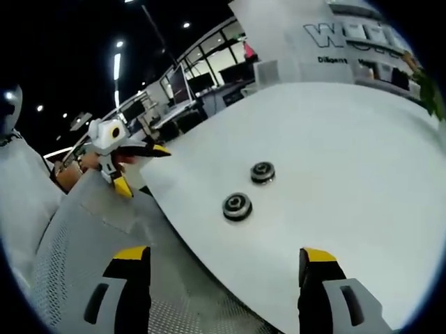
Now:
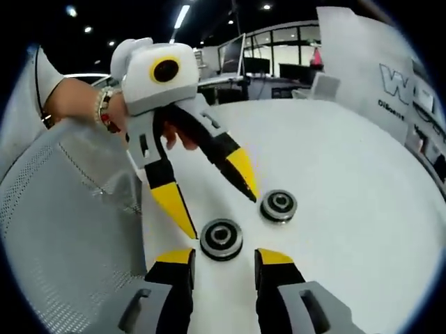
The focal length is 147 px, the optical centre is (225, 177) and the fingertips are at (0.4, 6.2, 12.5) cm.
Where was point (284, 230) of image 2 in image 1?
[273, 184]
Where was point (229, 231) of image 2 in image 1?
[239, 198]
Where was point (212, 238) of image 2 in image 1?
[230, 206]
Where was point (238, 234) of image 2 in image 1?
[245, 198]
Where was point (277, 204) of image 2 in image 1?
[260, 170]
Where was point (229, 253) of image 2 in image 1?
[244, 208]
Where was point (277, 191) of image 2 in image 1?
[257, 164]
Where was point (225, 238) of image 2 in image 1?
[238, 203]
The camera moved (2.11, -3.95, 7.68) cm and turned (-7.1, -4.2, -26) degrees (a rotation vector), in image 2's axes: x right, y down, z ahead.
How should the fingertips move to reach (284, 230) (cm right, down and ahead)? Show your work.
Match in image 1: (273, 184)
Lens distortion: too large to triangulate
Depth by eye ≈ 15.1 cm
Right of the camera ≈ 6.8 cm
Down from the camera ≈ 6.1 cm
Offset = (right, down, depth) - fingertips = (6.8, 6.1, 15.1) - (0.4, 6.2, 12.5) = (6.4, -0.1, 2.6) cm
Between the fingers? no
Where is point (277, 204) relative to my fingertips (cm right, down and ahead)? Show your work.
Match in image 1: (260, 170)
Lens distortion: small
Without the rotation = (260, 170) rotated by (7.1, 4.2, 26) degrees = (275, 171)
Disparity in y = 171 - 204 = -33 px
Pixels from centre = 171 - 177 = -6 px
Depth = (focal length · move down - pixels from centre · move ahead) / disparity = (147 · (-3.95) - (-6) · 7.68) / (-33) = (-580.65 - (-46.08)) / (-33) = -534.57 / (-33) = 16.2 cm
Right of the camera ≈ 6.1 cm
Down from the camera ≈ 3.3 cm
Offset = (right, down, depth) - fingertips = (6.1, 3.3, 16.2) - (0.4, 6.2, 12.5) = (5.7, -2.9, 3.7) cm
Between the fingers? no
